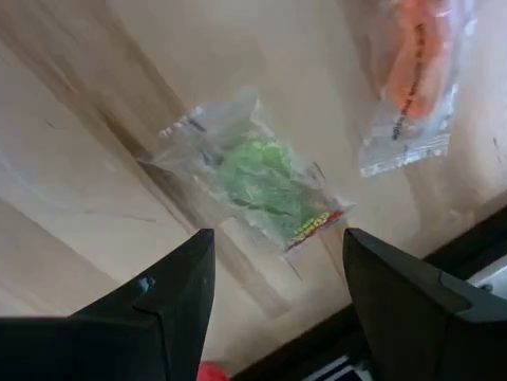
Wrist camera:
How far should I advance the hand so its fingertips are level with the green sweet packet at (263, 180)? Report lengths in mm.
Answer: About 24 mm.
